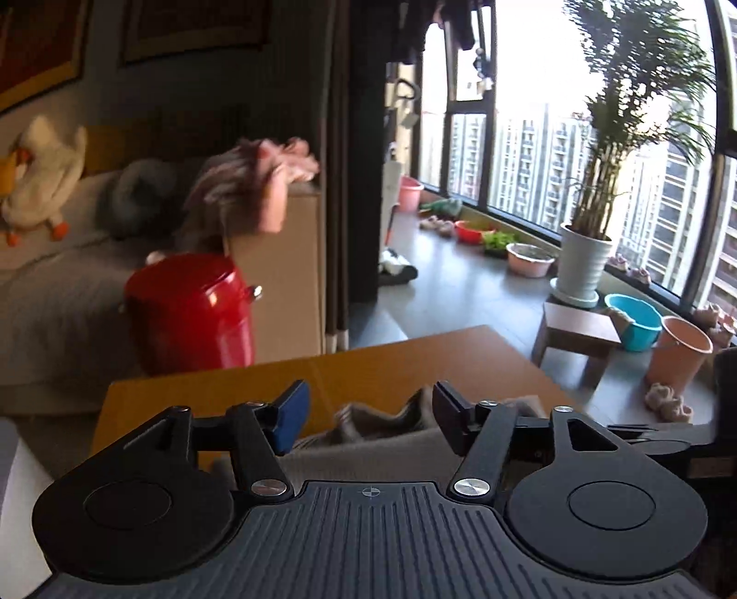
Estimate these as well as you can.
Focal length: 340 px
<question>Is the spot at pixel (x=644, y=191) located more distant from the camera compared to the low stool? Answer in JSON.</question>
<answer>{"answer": true}</answer>
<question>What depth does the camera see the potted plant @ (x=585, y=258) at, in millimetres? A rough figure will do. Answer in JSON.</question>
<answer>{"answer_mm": 1549}</answer>
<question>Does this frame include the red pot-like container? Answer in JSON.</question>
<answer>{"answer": true}</answer>
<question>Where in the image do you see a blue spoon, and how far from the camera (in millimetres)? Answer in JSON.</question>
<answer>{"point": null, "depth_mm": null}</answer>
